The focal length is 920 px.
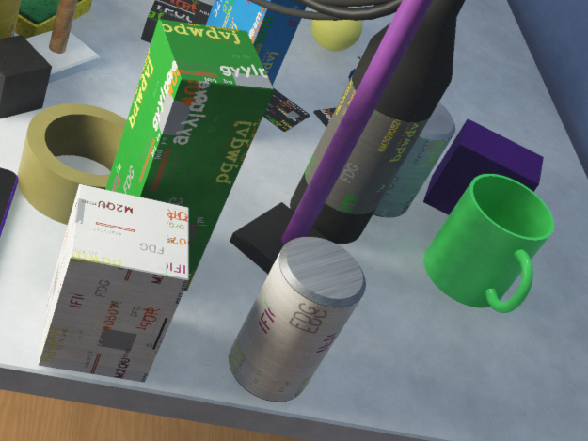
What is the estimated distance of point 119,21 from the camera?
3.288 ft

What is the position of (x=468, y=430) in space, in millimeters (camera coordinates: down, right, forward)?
(172, 142, 759)

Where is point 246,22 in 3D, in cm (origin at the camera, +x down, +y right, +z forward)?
(-18.2, -4.3, 84.6)

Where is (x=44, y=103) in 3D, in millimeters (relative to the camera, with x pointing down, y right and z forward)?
(-109, -233, 858)

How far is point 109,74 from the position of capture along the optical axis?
36.48 inches

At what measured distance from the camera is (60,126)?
787 millimetres

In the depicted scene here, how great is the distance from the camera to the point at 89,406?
4.592ft

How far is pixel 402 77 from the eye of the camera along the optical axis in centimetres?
74.6

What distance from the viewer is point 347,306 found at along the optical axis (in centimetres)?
63.5

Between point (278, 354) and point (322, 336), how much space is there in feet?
0.121

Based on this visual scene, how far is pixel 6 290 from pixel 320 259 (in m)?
0.239

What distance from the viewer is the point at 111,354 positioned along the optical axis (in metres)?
0.648

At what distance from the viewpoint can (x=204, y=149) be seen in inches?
25.25

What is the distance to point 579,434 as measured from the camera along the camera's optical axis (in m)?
0.803

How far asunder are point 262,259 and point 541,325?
289 mm

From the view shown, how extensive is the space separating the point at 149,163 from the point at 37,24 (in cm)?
34.1
